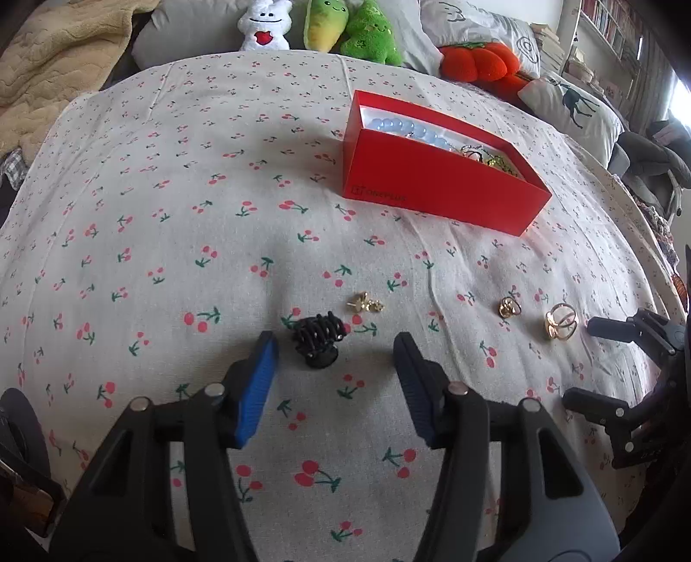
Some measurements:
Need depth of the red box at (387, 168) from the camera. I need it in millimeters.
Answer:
166mm.
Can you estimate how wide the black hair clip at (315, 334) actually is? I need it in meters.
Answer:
0.023m.
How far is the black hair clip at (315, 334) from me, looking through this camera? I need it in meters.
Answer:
0.111m.
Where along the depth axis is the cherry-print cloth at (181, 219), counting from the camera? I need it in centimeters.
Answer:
14.6cm.
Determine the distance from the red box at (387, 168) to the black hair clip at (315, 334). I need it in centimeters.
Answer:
11.9cm.
